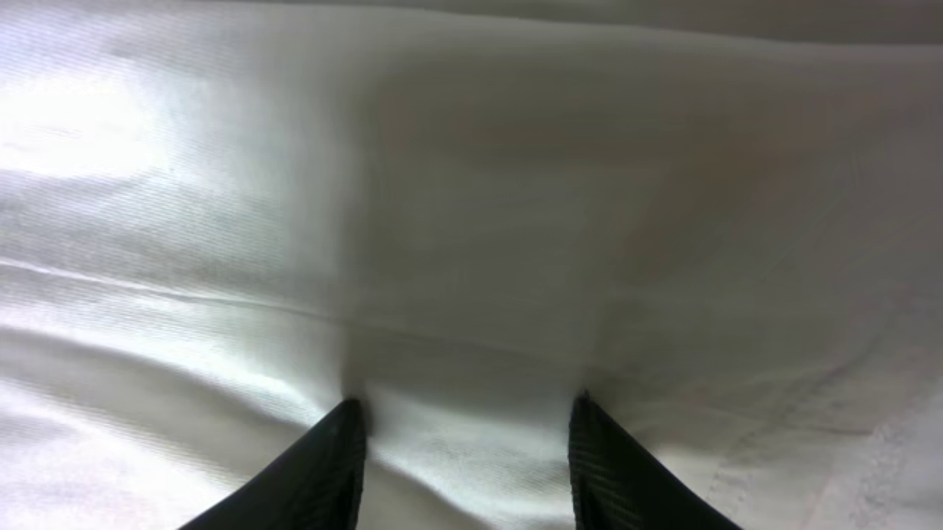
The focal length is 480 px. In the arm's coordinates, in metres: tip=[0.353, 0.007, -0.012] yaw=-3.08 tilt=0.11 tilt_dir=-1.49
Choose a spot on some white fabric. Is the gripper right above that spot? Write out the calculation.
White fabric: at (453, 215)
Where the gripper would land: (466, 429)
Offset right in the picture ≈ -0.003 m
Offset up in the picture ≈ 0.045 m
Picture right, in the arm's axes = (cos(yaw), sin(yaw)) = (cos(-3.08), sin(-3.08)) = (-0.998, -0.062)
Picture up, in the arm's axes = (-sin(yaw), cos(yaw)) = (0.062, -0.998)
Move = offset right × picture right + offset up × picture up = -0.003 × (-0.998, -0.062) + 0.045 × (0.062, -0.998) = (0.006, -0.045) m
New position = tip + move = (0.353, 0.007) + (0.006, -0.045) = (0.359, -0.038) m
Distance to move = √(0.006² + (-0.045)²) = 0.045 m
Lined up (within 0.02 m)? 0.045 ≥ 0.02, so no
